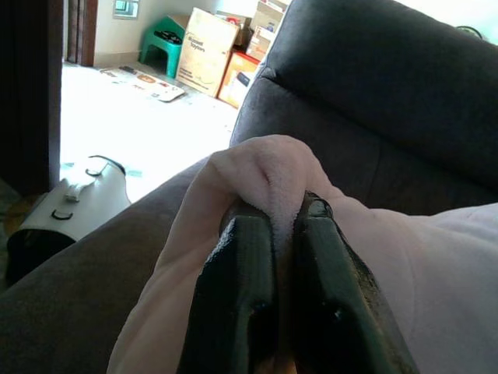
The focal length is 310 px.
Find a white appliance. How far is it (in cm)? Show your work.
Location: (71, 205)
Endpoints: (7, 250), (124, 169)
Size in pixels = √((124 − 7)² + (250 − 169)²) = 142 px
Physical size ≈ 39.3 cm
Depth = focal length × physical size ÷ size in pixels = 310 × 39.3 ÷ 142 = 85.8 cm
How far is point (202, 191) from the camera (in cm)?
10.4
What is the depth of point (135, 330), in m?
0.103
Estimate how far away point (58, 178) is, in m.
0.976
